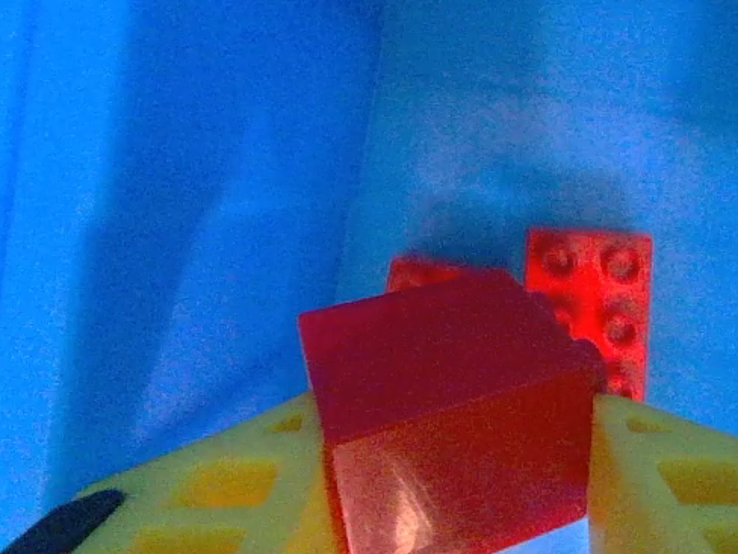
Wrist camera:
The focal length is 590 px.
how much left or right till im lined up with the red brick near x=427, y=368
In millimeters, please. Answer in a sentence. The sideways correction needed to align the end effector with the red brick near x=427, y=368 is 6 mm left.
